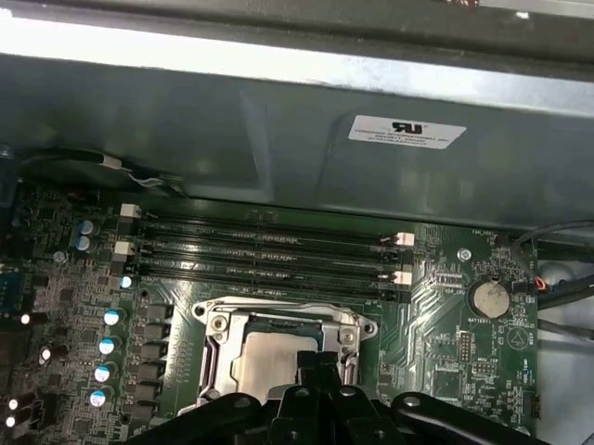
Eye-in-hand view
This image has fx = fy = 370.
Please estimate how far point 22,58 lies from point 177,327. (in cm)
16.0
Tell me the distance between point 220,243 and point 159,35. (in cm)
15.0
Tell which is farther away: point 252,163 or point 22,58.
point 252,163
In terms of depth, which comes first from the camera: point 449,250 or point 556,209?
point 556,209
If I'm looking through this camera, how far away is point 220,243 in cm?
20.8
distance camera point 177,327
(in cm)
20.1
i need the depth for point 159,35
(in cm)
6.5
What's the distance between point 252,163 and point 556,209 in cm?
13.9
